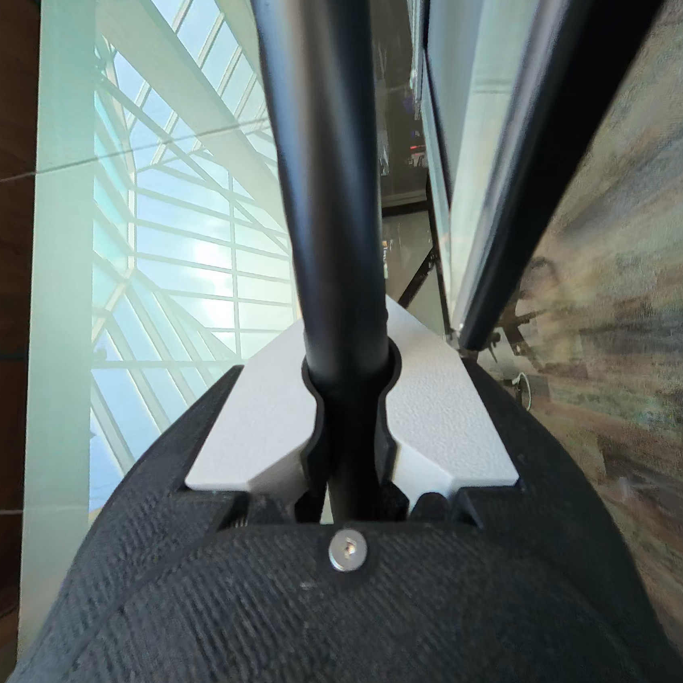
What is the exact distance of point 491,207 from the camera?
0.08 meters

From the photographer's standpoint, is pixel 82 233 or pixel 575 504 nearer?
pixel 575 504

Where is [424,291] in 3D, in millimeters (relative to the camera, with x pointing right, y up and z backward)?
(1170, 713, -4414)

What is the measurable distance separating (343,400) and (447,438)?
0.03m

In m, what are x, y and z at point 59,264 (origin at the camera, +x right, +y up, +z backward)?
(-0.777, 0.219, -0.918)

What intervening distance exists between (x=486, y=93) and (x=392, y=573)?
4.69 inches

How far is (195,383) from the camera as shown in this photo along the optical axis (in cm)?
81.0

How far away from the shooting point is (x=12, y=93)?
2.37 metres

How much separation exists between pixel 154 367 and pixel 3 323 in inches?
90.44

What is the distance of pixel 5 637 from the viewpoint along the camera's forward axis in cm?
176.8

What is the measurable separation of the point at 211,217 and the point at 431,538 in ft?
3.05

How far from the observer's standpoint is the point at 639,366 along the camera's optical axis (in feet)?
3.02

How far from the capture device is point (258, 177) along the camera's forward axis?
824 millimetres

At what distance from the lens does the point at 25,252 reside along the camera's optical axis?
2.41m

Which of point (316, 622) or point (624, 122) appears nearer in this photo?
point (316, 622)

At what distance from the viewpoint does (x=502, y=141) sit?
0.07 m

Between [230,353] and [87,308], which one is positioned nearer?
[230,353]

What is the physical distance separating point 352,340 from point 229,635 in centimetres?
5.5

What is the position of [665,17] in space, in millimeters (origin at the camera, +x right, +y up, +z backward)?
(822, 822, -739)

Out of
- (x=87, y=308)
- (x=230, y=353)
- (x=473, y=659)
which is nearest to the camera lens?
(x=473, y=659)

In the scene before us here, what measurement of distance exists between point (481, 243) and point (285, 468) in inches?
2.91

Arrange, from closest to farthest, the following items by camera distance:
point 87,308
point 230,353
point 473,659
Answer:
point 473,659 → point 230,353 → point 87,308

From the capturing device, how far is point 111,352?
85.9 cm
